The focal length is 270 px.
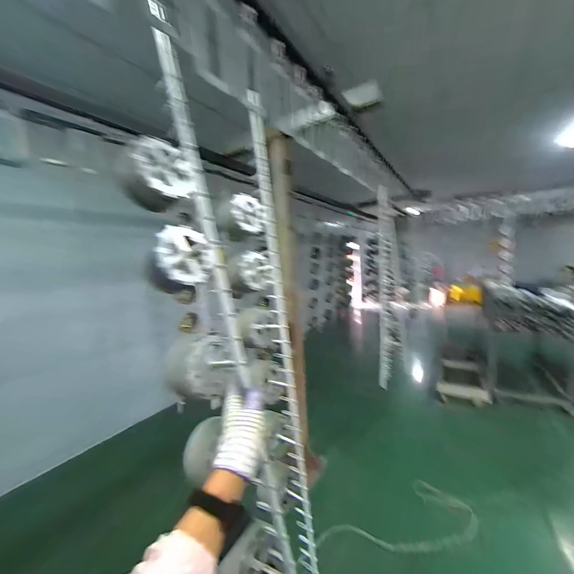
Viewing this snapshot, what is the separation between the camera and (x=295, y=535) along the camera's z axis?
84.6 cm

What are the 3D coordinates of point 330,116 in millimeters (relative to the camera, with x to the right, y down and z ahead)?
(204, -791, 1243)

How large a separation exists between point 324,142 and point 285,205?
0.617 m

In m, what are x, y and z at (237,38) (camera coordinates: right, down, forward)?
(-0.137, -0.695, 0.748)

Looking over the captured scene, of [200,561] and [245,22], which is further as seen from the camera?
[245,22]

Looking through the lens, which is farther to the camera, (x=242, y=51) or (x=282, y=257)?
(x=282, y=257)

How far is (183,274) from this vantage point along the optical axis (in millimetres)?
533

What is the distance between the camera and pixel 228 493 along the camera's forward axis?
38.2 centimetres

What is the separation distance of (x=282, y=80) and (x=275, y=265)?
0.667 meters

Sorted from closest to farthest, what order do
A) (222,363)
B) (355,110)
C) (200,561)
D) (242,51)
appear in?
(200,561)
(222,363)
(242,51)
(355,110)

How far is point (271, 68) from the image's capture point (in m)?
0.884

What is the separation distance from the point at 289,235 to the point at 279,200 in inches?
10.45

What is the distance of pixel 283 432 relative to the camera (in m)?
0.938

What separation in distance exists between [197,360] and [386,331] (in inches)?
77.67

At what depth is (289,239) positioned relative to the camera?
1.912 metres

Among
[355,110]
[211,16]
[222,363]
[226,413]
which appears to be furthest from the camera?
[355,110]

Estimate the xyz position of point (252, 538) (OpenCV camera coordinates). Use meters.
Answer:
(-0.070, 0.506, 0.540)

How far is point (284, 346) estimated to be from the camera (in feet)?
2.719

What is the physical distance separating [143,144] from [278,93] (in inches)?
24.53

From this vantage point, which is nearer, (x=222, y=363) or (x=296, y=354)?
(x=222, y=363)

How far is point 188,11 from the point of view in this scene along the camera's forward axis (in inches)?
24.71

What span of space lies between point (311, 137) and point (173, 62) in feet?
2.319

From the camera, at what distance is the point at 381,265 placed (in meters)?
2.240
